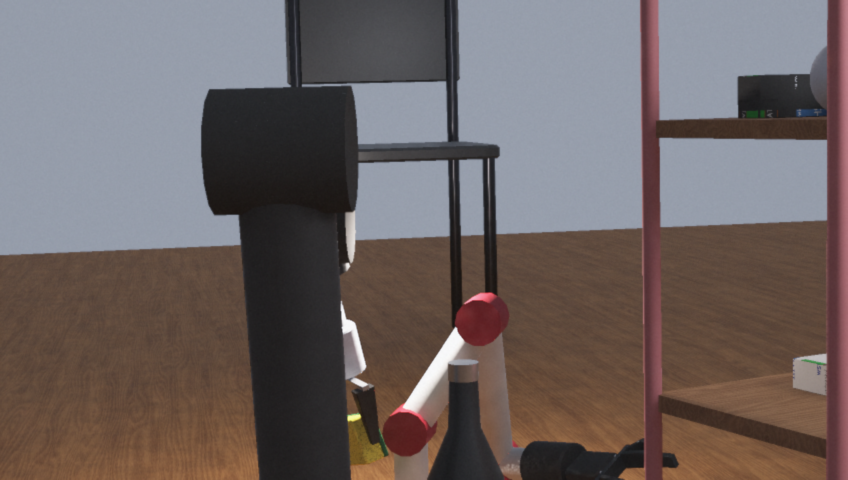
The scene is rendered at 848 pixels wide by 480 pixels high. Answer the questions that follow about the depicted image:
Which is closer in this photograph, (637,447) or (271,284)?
(271,284)

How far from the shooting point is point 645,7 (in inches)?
50.49

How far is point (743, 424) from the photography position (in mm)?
1216

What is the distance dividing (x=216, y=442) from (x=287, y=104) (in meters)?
1.302

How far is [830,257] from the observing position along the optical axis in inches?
43.35

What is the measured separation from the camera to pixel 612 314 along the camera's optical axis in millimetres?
3626

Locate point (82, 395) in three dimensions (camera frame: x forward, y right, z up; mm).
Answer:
(2752, -670, -305)

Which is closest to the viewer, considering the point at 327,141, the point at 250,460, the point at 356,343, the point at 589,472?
the point at 327,141

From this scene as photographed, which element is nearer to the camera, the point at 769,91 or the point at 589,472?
the point at 769,91

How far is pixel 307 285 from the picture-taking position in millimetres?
1172

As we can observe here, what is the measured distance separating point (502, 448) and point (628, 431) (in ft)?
1.703

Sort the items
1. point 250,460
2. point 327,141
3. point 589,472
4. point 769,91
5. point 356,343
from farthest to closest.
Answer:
point 250,460, point 589,472, point 356,343, point 769,91, point 327,141

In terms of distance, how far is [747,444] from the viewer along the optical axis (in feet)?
7.318

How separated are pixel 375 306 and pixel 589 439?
64.84 inches

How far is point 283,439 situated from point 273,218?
200mm

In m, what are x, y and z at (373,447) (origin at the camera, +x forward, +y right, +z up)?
(1.665, -0.060, -0.246)

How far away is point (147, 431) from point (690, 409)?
1369mm

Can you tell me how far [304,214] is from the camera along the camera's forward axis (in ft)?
3.785

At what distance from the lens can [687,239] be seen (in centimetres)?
551.8

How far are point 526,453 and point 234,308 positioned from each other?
216.5 centimetres

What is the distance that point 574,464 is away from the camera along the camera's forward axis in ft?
5.924

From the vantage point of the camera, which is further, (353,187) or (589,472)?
(589,472)

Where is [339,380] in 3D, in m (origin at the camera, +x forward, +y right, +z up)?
(1.219, -0.073, -0.122)
